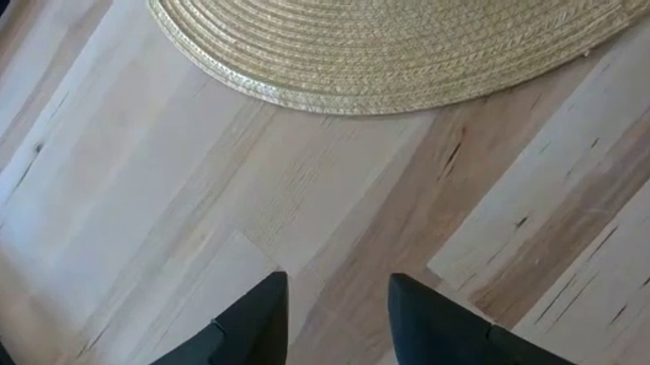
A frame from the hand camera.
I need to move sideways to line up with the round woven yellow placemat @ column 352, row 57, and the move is 1.2 centimetres to the right.
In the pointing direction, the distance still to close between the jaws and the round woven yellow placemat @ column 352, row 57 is 12.3 centimetres.
